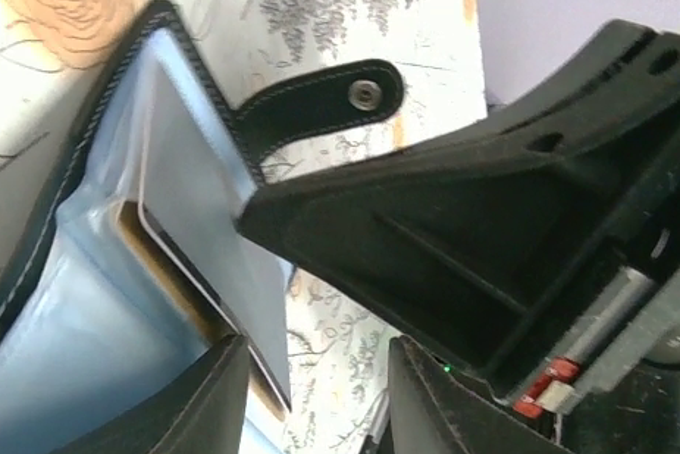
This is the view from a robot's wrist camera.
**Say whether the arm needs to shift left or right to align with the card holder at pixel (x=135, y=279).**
Looks like left.

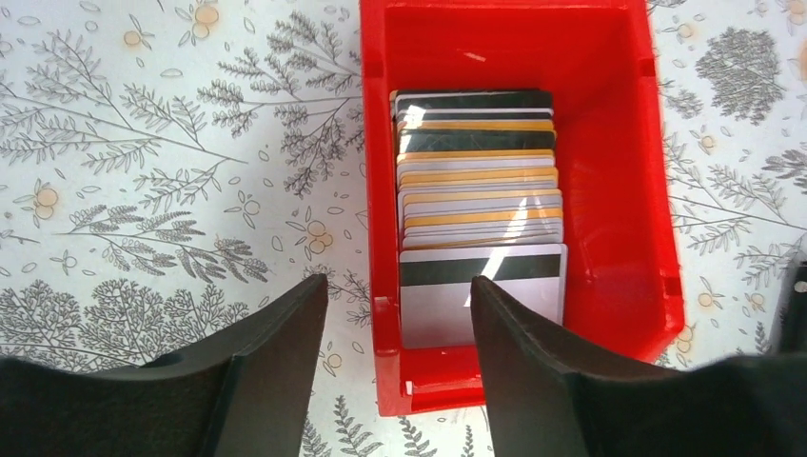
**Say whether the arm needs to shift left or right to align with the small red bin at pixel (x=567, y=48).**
Looks like right.

